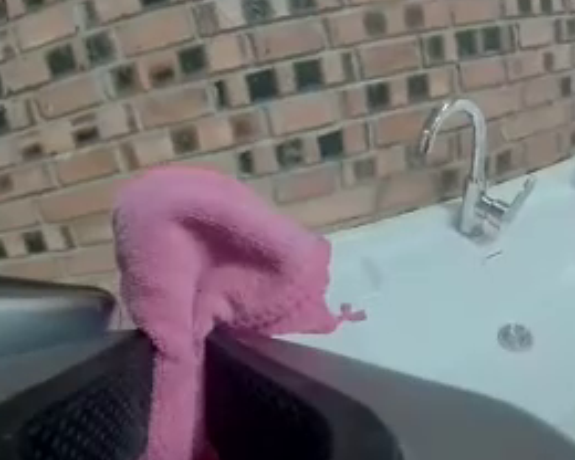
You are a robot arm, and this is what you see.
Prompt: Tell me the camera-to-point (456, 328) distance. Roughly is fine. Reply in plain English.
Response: I'd estimate 49 cm.

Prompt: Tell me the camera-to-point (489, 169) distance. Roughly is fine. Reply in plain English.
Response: I'd estimate 67 cm.

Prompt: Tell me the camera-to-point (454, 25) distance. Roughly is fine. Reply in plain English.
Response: I'd estimate 52 cm.

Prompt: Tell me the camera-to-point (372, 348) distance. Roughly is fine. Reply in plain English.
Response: I'd estimate 48 cm.

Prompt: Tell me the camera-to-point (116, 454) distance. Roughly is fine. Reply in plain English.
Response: I'd estimate 8 cm.

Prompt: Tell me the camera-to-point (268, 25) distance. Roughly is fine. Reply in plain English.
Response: I'd estimate 44 cm.

